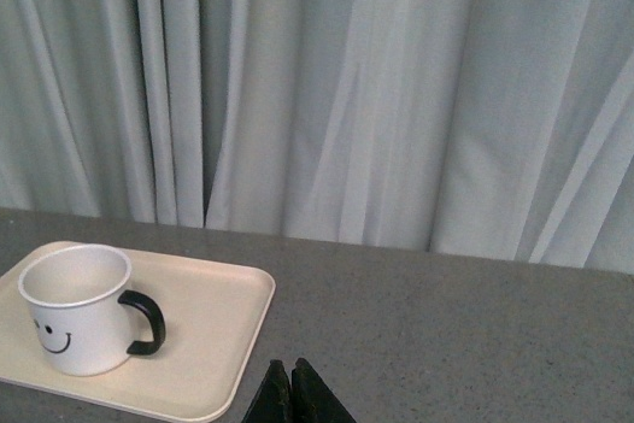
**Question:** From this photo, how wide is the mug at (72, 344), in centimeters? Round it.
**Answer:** 9 centimeters

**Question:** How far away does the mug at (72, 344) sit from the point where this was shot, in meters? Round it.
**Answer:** 0.40 meters

